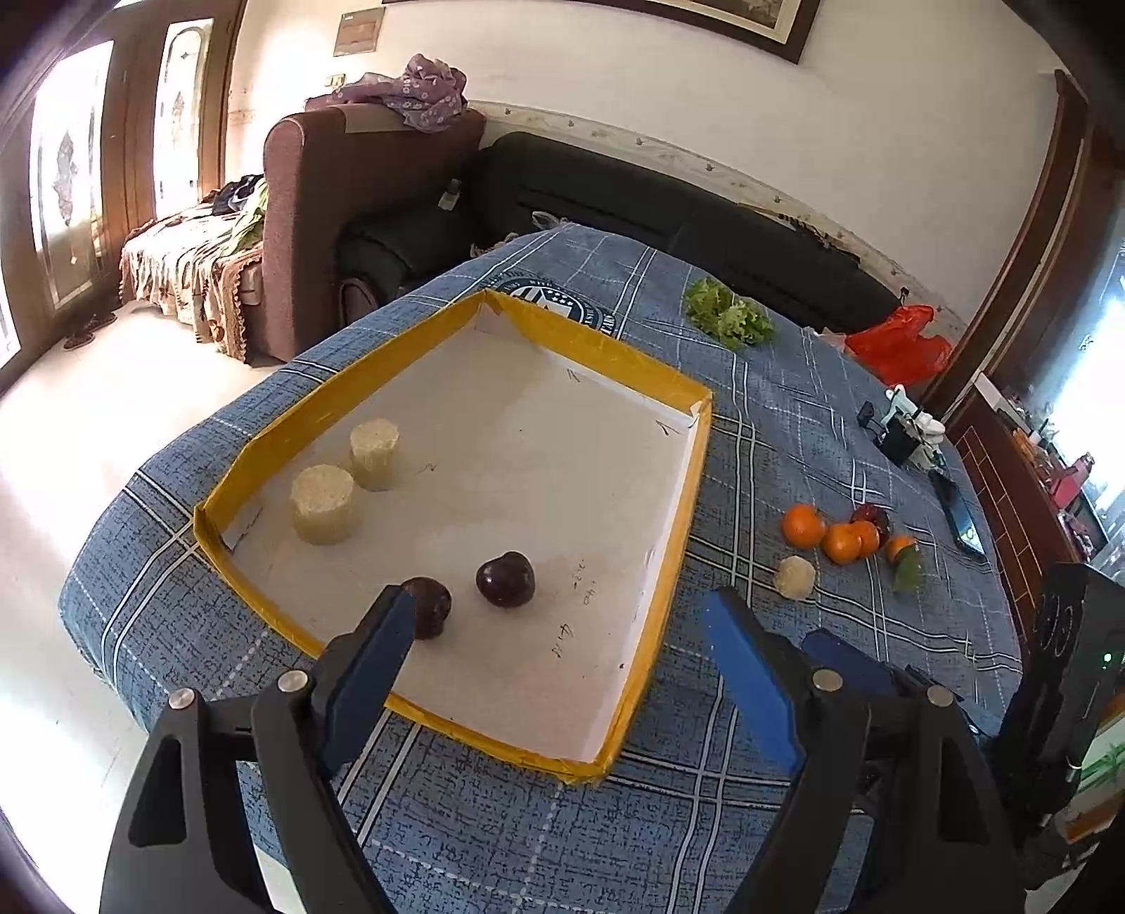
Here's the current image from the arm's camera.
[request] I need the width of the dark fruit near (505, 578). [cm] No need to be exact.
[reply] 3 cm
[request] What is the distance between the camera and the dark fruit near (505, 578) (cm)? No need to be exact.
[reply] 21 cm
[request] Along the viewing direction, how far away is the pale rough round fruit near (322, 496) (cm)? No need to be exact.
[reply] 19 cm
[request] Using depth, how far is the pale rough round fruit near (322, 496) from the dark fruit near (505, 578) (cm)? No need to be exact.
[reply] 10 cm
